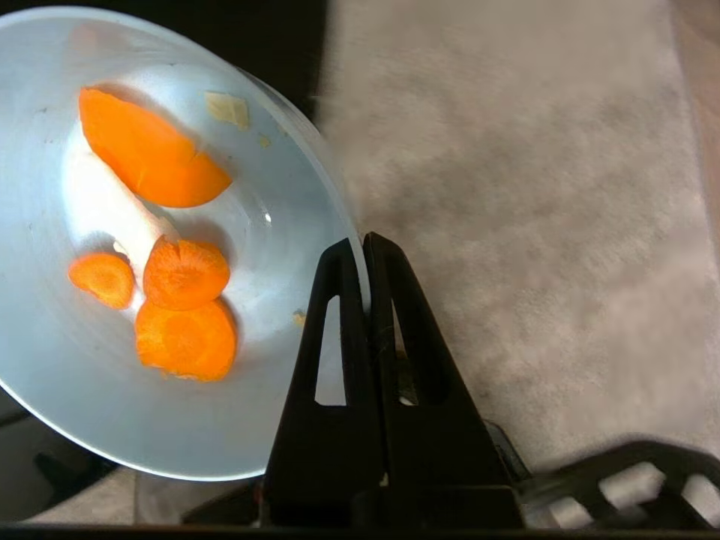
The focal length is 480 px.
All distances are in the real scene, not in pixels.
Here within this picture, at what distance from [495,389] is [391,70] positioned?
0.570 m

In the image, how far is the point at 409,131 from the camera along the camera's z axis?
73.9 centimetres

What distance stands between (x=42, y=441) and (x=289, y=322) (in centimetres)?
33.4

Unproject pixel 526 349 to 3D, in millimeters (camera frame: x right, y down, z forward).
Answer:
(286, 137, 860)

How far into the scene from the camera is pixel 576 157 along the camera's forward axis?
30.12 inches

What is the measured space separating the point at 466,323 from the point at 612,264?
0.252 m

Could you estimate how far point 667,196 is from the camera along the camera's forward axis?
0.790m

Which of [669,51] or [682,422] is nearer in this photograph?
[669,51]

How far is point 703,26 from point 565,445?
2.314 ft

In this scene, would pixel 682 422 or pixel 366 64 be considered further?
pixel 682 422

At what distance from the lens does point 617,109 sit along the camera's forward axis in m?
0.747

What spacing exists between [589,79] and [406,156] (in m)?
0.284

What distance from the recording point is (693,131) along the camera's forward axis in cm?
76.3

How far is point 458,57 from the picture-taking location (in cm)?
71.2

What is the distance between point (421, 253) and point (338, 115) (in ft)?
0.826

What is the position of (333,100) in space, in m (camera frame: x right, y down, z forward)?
(-0.040, -0.248, 0.710)

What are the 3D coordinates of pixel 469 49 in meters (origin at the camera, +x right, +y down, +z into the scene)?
(0.157, -0.318, 0.711)

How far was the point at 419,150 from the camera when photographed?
2.451ft

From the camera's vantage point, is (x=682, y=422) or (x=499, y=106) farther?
(x=682, y=422)

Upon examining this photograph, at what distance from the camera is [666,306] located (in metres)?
0.846

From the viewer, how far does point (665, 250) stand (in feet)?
2.679
